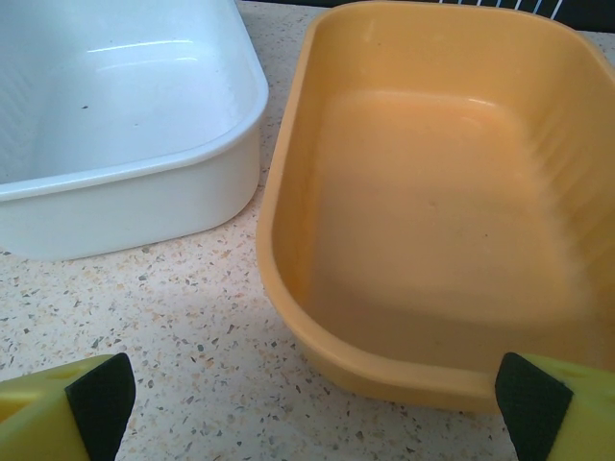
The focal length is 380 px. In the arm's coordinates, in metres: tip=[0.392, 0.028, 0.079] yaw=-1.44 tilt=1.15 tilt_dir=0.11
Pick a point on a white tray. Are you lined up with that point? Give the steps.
White tray: pixel (133, 100)
Going straight down, the gripper lands at: (308, 433)
Offset right in the picture: about -0.129 m
Offset up in the picture: about 0.220 m
Picture right, in the arm's axes = (cos(yaw), sin(yaw)) = (cos(-1.44), sin(-1.44)) = (0.130, -0.991)
Picture up, in the arm's axes = (-sin(yaw), cos(yaw)) = (0.991, 0.130)
Move = offset right * picture right + offset up * picture up = -0.129 * (0.130, -0.991) + 0.220 * (0.991, 0.130) = (0.201, 0.156) m
New position = tip + move = (0.392, 0.028) + (0.201, 0.156) = (0.593, 0.184) m
Distance to move = sqrt(0.201^2 + 0.156^2) = 0.254 m
Lined up (within 0.02 m)? 0.254 >= 0.02, so no
